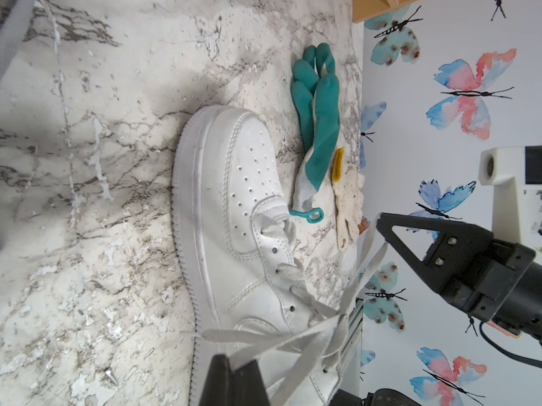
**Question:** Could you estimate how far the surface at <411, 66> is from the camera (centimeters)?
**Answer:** 66

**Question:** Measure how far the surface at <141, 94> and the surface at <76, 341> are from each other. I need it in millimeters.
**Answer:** 147

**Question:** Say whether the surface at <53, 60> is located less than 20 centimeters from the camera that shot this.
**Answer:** Yes.

